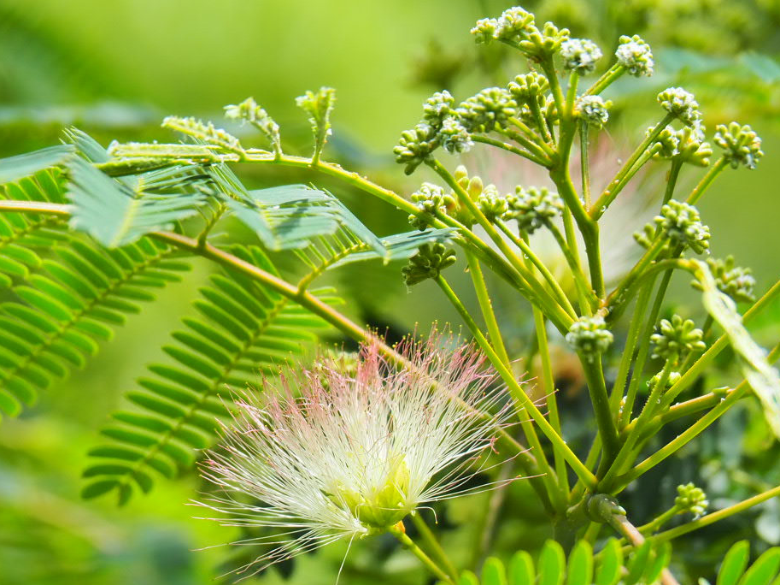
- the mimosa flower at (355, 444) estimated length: 0.05 m
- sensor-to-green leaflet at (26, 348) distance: 0.30 m
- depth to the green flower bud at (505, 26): 0.24 m
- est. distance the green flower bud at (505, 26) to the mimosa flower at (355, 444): 0.07 m
